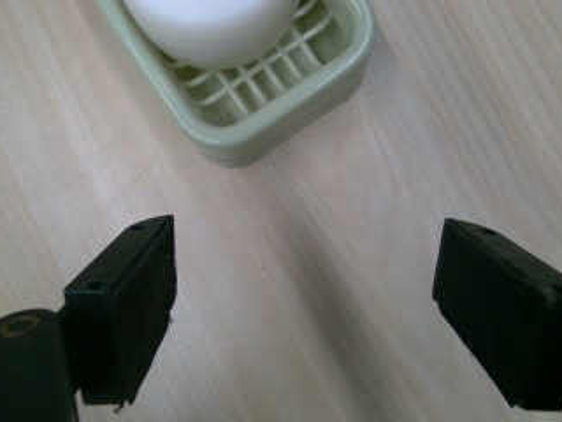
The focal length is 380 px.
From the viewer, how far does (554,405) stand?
69 millimetres

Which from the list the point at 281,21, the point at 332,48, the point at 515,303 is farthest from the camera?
the point at 332,48

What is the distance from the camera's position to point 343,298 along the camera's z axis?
0.555 ft

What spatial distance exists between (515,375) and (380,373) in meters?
0.105

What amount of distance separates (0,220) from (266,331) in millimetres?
132

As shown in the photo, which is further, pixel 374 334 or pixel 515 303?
pixel 374 334

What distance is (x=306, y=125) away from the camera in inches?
6.65

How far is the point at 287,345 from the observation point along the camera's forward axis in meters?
0.168

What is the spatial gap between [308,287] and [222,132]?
0.077 meters

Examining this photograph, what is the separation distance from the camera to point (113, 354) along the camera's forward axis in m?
0.066

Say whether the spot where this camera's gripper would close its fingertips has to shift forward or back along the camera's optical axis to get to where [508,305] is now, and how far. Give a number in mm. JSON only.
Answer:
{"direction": "back", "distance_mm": 41}

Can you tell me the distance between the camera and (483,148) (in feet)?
0.561

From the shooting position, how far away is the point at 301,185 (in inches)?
6.74

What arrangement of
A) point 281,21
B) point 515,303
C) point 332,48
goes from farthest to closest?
point 332,48 > point 281,21 > point 515,303

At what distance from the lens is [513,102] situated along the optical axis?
172 millimetres

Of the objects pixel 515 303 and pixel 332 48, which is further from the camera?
pixel 332 48

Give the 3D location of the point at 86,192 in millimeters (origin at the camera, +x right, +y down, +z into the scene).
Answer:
(-89, -8, 171)

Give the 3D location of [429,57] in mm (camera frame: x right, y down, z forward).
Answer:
(66, -69, 173)

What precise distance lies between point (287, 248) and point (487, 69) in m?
0.120

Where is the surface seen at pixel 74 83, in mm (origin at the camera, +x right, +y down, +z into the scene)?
(-96, -59, 173)

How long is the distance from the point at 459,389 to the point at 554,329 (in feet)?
0.405

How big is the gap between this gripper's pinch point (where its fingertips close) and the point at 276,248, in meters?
0.059

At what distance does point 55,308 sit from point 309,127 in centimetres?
14.1

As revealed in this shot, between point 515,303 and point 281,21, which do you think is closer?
point 515,303

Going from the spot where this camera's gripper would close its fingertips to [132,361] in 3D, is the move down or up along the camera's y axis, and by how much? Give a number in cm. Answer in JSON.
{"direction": "down", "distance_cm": 2.2}

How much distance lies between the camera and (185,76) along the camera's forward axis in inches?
5.95

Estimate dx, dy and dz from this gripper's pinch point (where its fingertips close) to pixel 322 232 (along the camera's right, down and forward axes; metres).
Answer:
(0.013, 0.003, 0.058)
